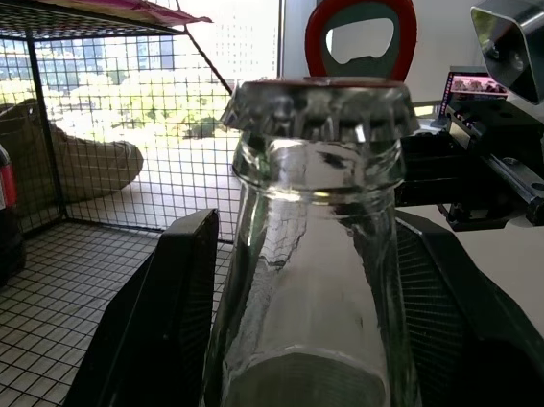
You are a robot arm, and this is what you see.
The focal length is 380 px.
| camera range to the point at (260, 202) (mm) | 74 |
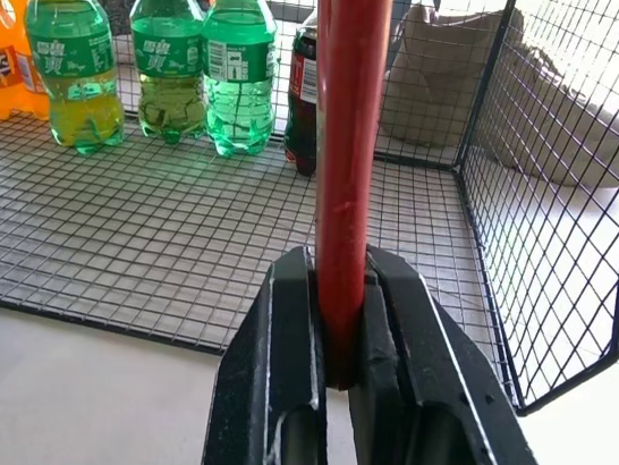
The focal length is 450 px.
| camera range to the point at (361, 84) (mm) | 57 |
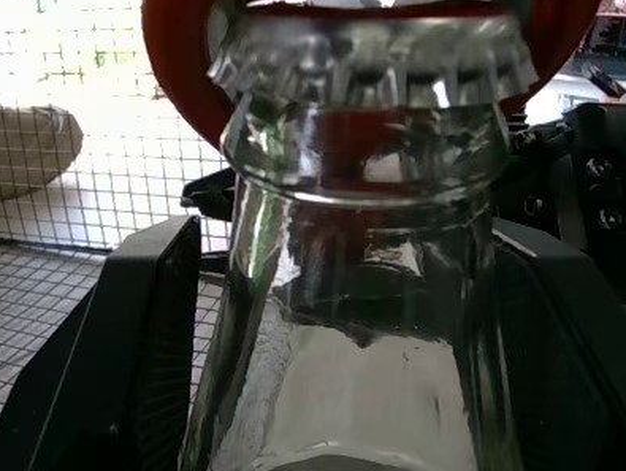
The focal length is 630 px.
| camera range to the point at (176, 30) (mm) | 67 |
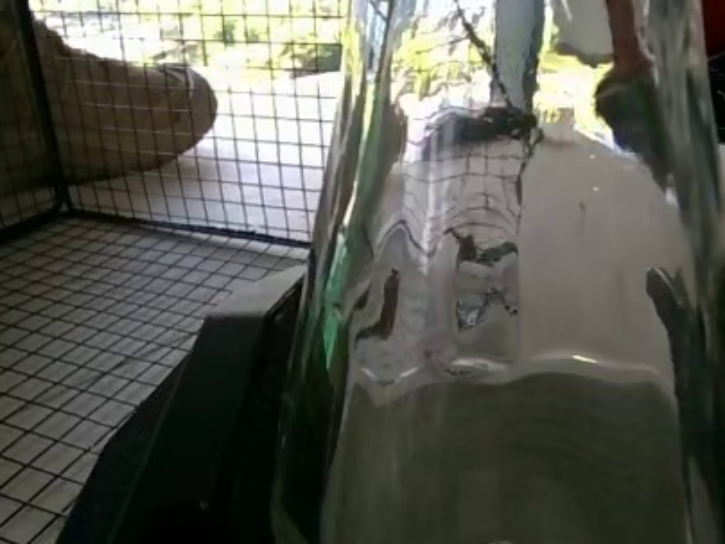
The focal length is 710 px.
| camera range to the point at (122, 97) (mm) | 448 |
